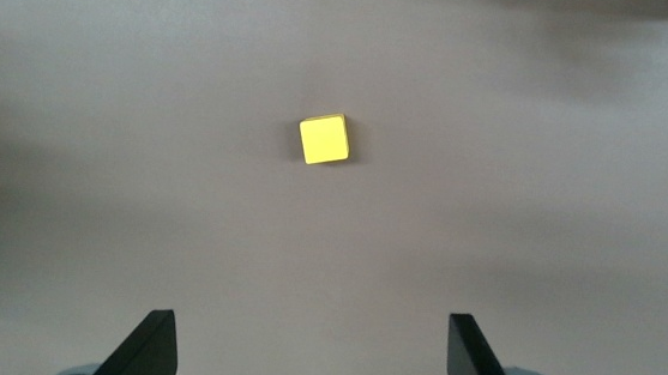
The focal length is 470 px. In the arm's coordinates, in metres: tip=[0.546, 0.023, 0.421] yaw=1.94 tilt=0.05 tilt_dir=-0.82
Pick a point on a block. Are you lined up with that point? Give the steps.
Block: pixel (324, 133)
Spot straight below the gripper: (352, 157)
Error right in the picture: about -0.030 m
Error up in the picture: about 0.035 m
Picture right, in the arm's axes = (cos(yaw), sin(yaw)) = (cos(1.94), sin(1.94)) = (-0.361, 0.933)
Picture up, in the arm's axes = (-sin(yaw), cos(yaw)) = (-0.933, -0.361)
Move = error right * picture right + error up * picture up = -0.030 * (-0.361, 0.933) + 0.035 * (-0.933, -0.361) = (-0.022, -0.041) m
New position = tip + move = (0.546, 0.023) + (-0.022, -0.041) = (0.524, -0.018) m
Length of the move = sqrt((-0.022)^2 + (-0.041)^2) = 0.047 m
Lined up (within 0.02 m)? 0.047 >= 0.02, so no
